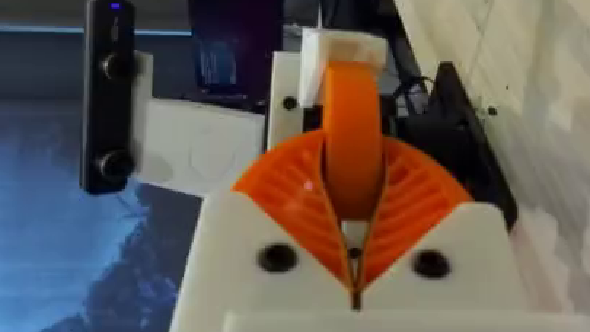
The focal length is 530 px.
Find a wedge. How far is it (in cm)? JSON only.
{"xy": [353, 140], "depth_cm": 17.9}
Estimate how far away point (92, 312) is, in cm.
256.7
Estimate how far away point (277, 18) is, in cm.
205.6
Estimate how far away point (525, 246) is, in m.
0.404
